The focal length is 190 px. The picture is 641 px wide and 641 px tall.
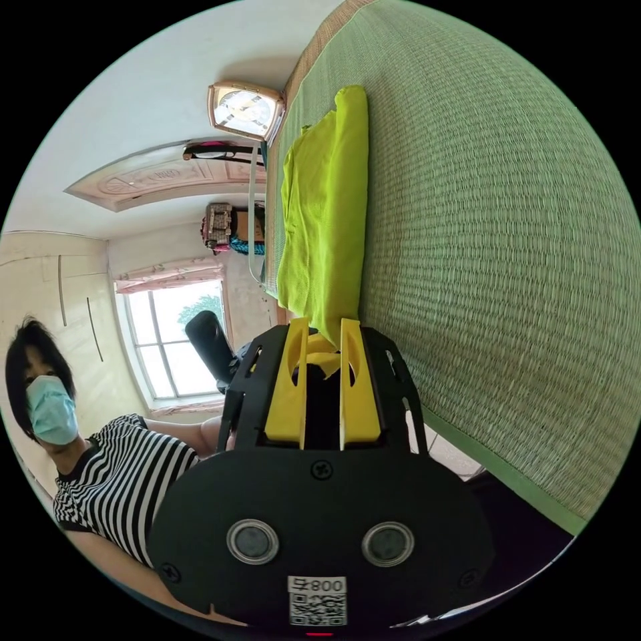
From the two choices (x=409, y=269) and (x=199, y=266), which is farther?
(x=199, y=266)

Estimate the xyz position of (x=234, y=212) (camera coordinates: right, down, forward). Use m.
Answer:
(-1.101, -1.383, 1.921)

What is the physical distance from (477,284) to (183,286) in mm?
3380

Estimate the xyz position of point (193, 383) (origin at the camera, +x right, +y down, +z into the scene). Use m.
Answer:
(-2.703, 1.229, 3.261)

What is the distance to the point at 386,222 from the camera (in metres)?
0.165

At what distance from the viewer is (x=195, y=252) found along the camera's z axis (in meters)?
2.411

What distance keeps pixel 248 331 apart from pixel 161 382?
2.422 m

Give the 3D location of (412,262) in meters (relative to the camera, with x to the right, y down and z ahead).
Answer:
(0.076, -0.052, 0.142)

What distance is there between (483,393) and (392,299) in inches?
4.44

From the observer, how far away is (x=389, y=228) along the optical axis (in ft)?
0.531

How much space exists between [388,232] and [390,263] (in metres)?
0.032

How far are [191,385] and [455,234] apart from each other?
14.662 feet

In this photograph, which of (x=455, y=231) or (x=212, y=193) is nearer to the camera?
(x=455, y=231)

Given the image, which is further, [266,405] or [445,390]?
[445,390]

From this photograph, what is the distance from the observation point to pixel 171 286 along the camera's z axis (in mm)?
2383

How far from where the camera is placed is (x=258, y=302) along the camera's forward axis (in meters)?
3.086

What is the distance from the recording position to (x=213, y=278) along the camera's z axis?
2.597 m

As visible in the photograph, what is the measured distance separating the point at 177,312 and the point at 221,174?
249.3cm

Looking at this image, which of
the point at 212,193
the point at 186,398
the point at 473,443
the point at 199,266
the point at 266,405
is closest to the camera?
the point at 266,405

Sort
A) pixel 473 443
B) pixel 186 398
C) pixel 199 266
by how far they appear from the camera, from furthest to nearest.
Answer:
pixel 186 398 > pixel 199 266 > pixel 473 443

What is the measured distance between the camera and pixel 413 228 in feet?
0.445

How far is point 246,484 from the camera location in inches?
1.51

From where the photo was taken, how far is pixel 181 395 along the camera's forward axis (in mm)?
3255
